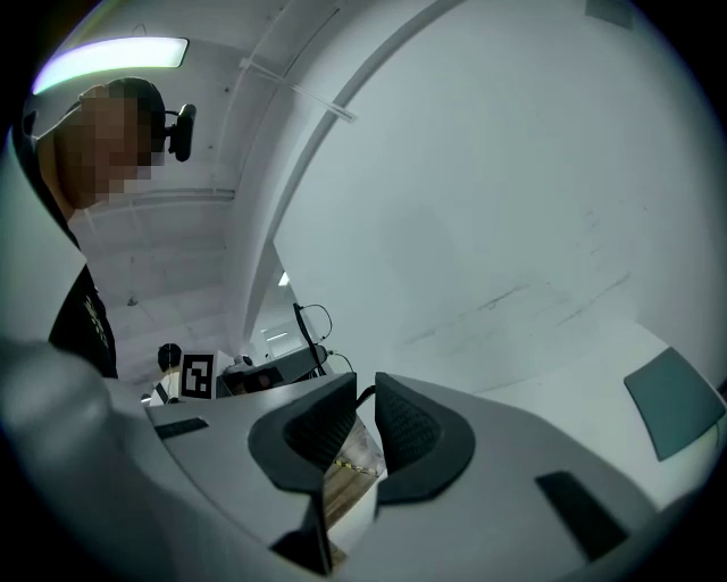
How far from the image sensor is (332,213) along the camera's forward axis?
0.788 metres

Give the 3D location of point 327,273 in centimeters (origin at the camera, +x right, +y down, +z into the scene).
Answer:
(-19.9, -7.9, 88.7)

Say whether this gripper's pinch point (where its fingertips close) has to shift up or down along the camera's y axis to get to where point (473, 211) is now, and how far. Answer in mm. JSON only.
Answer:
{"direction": "up", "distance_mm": 277}

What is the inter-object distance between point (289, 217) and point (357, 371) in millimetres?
1049

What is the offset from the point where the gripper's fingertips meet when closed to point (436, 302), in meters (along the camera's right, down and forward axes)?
(0.249, -0.004, 0.451)

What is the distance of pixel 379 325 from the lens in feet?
2.399

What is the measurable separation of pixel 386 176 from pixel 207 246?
334.8cm

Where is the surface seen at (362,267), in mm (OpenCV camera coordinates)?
(-11, -89, 731)

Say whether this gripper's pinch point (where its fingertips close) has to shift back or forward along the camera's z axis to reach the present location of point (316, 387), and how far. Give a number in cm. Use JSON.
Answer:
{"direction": "back", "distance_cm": 2.0}

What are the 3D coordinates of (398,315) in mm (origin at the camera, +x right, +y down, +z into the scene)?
(129, 107, 665)

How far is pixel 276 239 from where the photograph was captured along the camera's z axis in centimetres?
120.5

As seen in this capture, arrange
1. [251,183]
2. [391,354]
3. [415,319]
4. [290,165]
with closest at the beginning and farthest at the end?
[415,319] < [391,354] < [290,165] < [251,183]

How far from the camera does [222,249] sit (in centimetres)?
251.3

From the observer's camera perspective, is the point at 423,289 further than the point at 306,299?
No

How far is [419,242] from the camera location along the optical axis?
55.7 centimetres

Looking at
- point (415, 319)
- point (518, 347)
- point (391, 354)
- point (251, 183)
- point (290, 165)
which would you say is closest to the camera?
point (518, 347)

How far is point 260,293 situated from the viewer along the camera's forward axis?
6.313 feet

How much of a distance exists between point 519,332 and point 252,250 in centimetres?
201.6

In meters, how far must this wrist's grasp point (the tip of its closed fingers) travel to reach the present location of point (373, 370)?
0.791

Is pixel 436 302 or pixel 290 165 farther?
pixel 290 165

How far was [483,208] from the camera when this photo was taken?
411 mm

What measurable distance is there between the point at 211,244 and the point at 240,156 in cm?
174.9

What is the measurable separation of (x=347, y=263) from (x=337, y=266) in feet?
0.220

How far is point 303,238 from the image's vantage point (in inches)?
38.30

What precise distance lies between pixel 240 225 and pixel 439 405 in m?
2.443

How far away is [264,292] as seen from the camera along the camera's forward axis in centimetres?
193.9

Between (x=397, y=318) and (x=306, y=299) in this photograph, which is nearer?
(x=397, y=318)
